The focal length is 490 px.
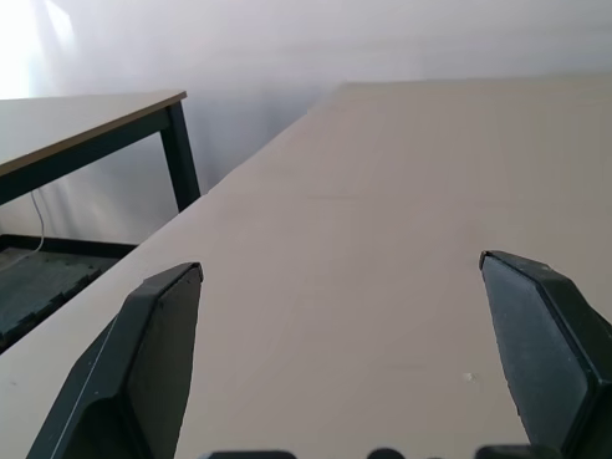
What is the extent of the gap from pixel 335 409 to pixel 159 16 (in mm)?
1621

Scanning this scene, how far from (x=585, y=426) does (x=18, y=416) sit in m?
0.303

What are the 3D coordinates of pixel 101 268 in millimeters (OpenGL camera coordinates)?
(-850, -162, -2035)

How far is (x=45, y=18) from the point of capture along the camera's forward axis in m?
1.742

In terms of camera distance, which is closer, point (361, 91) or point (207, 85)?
point (361, 91)

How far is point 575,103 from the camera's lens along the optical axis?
758 millimetres

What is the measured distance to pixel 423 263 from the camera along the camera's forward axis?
0.380 metres

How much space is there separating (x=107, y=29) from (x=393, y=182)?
149.9 centimetres

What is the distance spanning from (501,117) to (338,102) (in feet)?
1.068

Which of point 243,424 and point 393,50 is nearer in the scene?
point 243,424

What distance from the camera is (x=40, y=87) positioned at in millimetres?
1873

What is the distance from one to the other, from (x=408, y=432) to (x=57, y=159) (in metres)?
0.850

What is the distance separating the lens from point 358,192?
527 mm

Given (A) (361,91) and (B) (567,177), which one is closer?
(B) (567,177)

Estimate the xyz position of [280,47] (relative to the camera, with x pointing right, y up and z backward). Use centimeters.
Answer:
(-7.6, 54.4, -150.5)

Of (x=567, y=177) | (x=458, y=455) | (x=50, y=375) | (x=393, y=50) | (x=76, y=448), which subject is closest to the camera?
(x=76, y=448)

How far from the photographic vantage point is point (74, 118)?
1061 mm

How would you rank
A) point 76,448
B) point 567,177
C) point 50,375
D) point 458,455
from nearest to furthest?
point 76,448, point 458,455, point 50,375, point 567,177

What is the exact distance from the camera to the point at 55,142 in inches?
34.65

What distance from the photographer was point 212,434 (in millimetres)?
249

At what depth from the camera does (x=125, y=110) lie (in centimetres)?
108.6

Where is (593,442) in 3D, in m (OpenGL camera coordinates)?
(0.045, -0.033, -0.075)

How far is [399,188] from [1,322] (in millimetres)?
1727
